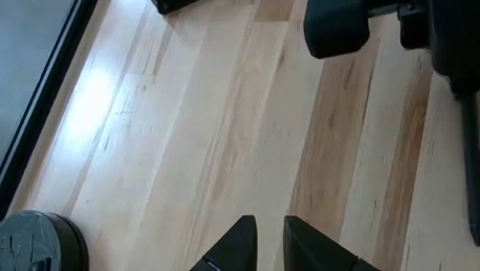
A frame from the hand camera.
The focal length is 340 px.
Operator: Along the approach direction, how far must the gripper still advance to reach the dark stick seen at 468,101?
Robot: 14.1 cm.
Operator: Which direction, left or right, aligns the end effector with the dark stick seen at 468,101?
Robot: Right.
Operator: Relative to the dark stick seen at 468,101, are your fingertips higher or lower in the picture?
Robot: Lower.
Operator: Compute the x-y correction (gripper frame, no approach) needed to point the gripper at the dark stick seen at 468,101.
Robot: Right: 14.6 cm; up: 2.3 cm.
